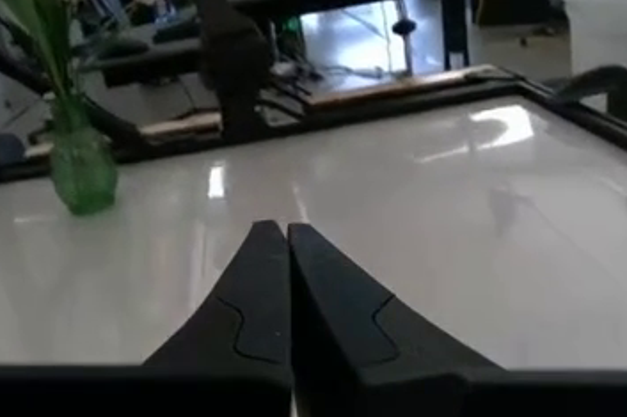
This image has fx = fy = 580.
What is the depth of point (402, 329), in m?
0.066
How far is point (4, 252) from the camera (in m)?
0.588
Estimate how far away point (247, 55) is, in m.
0.739
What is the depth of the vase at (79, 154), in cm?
64.0
